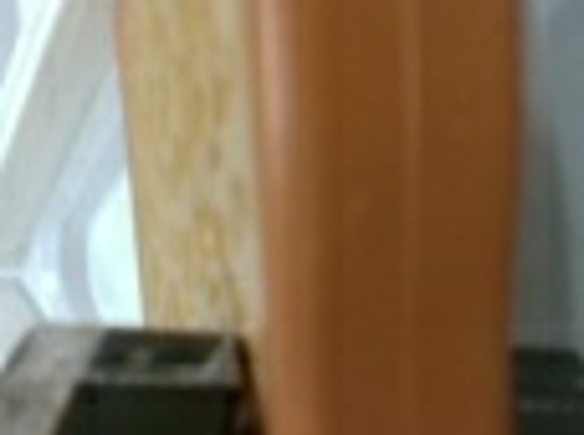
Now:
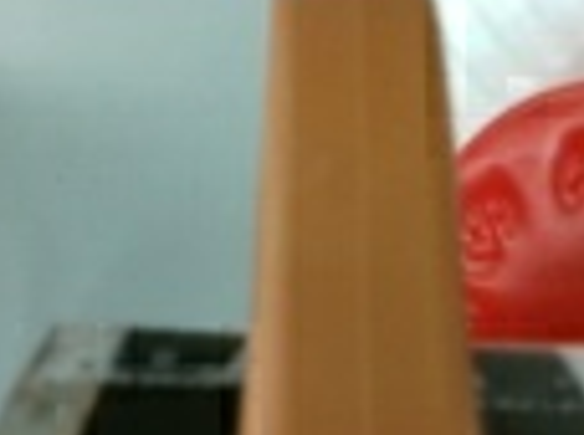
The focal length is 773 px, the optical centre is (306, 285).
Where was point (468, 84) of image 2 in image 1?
out of view
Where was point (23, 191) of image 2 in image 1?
out of view
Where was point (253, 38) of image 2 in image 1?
out of view
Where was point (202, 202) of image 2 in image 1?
out of view
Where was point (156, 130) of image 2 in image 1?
out of view
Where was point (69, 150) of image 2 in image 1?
out of view
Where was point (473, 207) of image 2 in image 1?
out of view
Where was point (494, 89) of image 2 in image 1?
out of view
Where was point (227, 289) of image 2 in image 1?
out of view
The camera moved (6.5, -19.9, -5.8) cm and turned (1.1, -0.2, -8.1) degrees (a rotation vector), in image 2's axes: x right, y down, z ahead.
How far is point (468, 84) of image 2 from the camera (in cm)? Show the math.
In image 1: out of view, so can't triangulate
Depth by eye ≈ 14.6 cm
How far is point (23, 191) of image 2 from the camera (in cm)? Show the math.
In image 1: out of view, so can't triangulate
Depth by eye ≈ 37.6 cm
